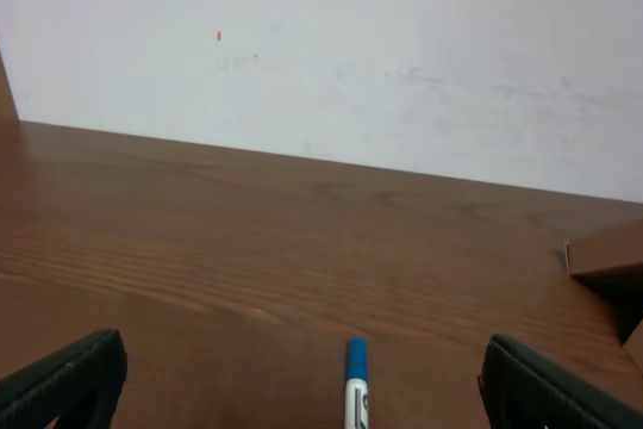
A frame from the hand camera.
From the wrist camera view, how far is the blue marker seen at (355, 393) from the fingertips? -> 184 mm
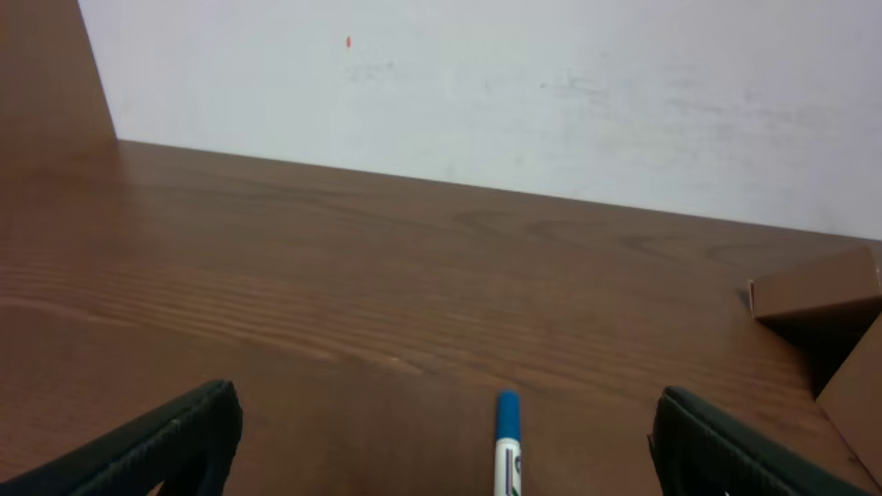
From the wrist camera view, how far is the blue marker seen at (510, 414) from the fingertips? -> 202 mm
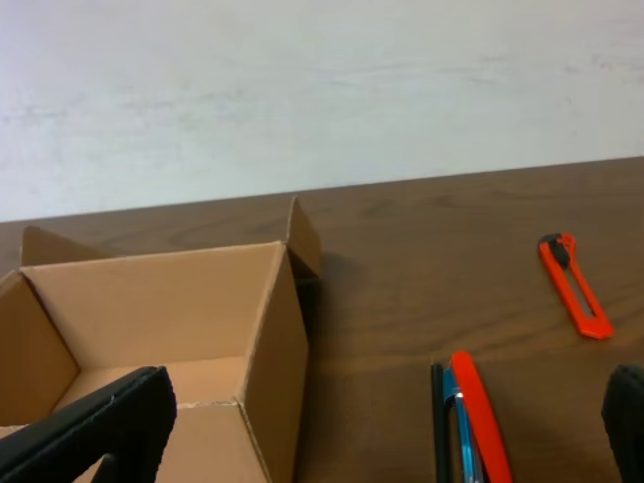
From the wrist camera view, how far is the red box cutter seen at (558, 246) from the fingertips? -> 369 mm
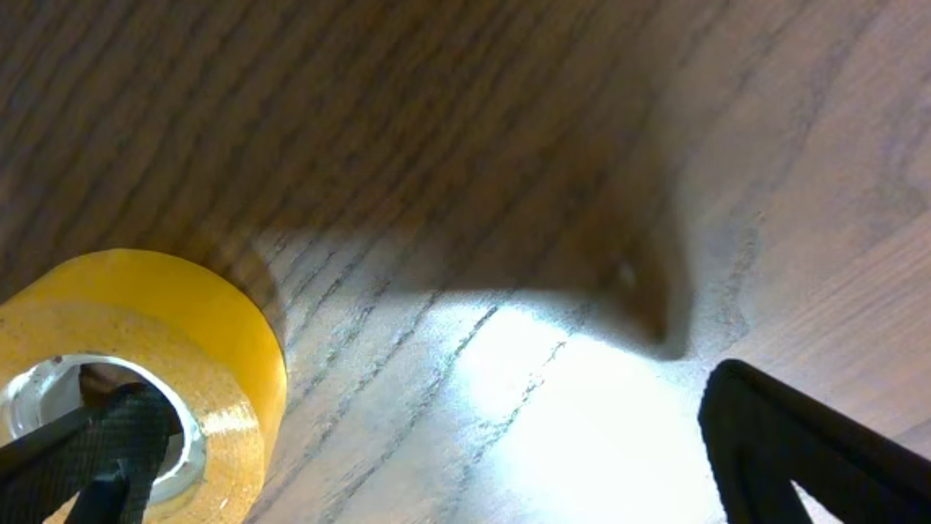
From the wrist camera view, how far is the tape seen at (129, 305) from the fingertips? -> 51 mm
